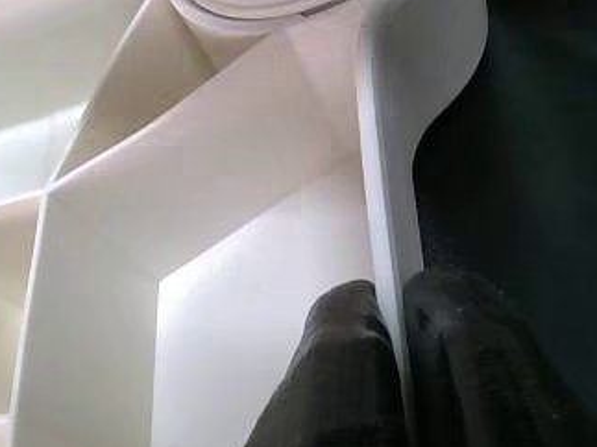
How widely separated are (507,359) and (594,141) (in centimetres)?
8.6

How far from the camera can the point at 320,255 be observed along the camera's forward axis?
146 millimetres

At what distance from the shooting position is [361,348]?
0.074m

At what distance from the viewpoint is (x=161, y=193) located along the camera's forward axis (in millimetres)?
141

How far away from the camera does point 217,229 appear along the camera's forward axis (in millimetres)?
151

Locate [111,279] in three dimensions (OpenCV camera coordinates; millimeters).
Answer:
(-35, 11, 142)

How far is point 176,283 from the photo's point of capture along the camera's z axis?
0.504 feet

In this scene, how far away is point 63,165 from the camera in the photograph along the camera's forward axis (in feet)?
0.452

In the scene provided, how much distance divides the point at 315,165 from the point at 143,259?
0.126 feet

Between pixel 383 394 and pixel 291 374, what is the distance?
14 mm

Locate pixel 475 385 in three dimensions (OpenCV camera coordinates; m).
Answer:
(0.015, 0.014, 0.065)

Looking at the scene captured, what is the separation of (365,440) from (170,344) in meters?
0.092

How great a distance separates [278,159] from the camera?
14.5 cm

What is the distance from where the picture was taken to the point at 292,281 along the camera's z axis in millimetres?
146

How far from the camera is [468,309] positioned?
0.245 feet

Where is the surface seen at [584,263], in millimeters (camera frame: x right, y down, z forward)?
(49, 7, 128)

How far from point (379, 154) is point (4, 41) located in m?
0.113
